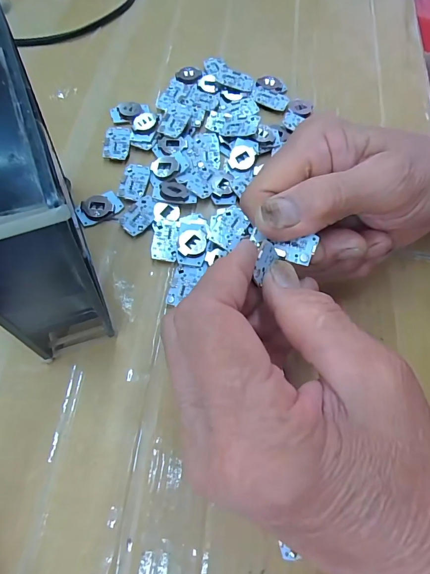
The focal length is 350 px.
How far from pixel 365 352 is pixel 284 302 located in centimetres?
3.3

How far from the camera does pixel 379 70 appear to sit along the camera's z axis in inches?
12.36

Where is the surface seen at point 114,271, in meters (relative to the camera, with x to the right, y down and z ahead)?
(-0.063, -0.010, 0.219)

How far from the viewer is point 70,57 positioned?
0.293m

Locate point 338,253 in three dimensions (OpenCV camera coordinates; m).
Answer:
(0.060, -0.016, 0.169)

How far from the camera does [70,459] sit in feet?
0.582

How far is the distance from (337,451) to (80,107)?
0.985 ft

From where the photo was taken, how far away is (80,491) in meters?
0.173

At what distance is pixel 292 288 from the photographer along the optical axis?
0.457 ft

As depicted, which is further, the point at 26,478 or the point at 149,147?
the point at 149,147

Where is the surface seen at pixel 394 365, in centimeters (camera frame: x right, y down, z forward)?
(5.7, 2.5, 11.0)

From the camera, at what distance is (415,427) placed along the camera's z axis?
0.104 m

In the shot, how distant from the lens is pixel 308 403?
101mm

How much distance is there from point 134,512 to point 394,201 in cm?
19.1

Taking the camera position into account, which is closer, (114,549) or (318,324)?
(318,324)

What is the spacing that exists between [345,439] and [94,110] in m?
0.294

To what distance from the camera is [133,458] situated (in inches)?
7.07

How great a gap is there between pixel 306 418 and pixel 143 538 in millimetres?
125

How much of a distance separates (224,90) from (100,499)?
29.1 centimetres

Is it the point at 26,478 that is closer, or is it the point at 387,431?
the point at 387,431

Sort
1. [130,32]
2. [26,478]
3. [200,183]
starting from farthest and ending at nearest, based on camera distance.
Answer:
[130,32]
[200,183]
[26,478]

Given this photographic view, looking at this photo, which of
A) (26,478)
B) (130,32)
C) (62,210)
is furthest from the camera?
(130,32)

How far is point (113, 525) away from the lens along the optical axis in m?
0.167
